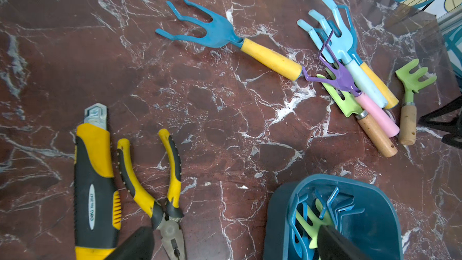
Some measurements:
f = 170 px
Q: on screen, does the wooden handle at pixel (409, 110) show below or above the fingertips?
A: above
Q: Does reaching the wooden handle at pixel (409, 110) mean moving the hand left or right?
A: right
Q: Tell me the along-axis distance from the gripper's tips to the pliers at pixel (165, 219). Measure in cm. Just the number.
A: 7
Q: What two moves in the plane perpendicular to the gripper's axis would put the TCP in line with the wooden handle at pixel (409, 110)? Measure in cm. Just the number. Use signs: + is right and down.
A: [35, 3]
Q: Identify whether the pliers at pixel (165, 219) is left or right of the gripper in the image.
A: left
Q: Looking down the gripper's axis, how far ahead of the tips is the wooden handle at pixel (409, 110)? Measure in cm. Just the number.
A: 27
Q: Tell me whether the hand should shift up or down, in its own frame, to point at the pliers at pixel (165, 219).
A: down
